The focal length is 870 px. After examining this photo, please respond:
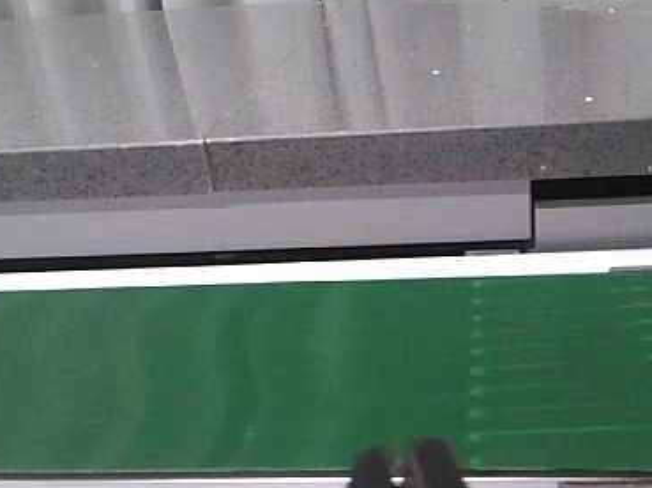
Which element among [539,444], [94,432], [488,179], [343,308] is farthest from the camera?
[488,179]

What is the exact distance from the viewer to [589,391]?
32.7cm

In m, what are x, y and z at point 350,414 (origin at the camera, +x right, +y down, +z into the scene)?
(0.010, 0.066, 0.335)

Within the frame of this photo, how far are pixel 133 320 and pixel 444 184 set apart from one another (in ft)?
0.849

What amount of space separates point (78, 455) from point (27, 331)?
0.378 ft

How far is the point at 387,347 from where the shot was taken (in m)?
0.377

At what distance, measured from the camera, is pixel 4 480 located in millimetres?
331

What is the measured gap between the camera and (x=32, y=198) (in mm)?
654

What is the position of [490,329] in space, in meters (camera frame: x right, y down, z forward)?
(0.072, 0.038, 0.378)

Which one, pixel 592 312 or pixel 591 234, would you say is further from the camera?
pixel 591 234

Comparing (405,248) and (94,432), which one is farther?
(405,248)

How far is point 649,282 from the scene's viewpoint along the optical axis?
400 mm

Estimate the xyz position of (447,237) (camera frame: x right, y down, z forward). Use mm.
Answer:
(88, -5, 623)

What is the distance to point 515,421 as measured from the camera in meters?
0.317

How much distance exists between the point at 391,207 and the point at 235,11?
0.617 metres

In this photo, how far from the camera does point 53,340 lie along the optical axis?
1.375ft

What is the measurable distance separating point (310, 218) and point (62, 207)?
0.604 ft

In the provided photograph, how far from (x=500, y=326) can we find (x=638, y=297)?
66 millimetres

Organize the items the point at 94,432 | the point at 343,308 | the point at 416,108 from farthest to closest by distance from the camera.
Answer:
the point at 416,108
the point at 343,308
the point at 94,432

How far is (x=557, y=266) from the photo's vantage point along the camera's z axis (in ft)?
1.926

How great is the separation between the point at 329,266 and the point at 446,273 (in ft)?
0.297

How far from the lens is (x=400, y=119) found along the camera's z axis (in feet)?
2.008

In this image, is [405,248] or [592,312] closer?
[592,312]
